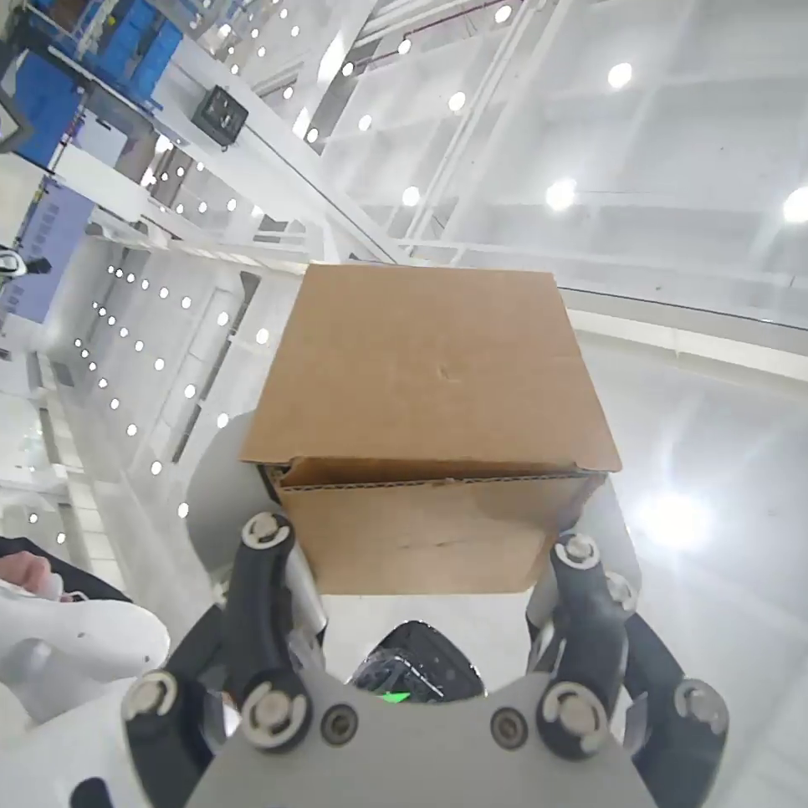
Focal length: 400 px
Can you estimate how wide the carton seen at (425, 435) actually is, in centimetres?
8.4
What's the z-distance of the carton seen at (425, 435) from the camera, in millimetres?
91
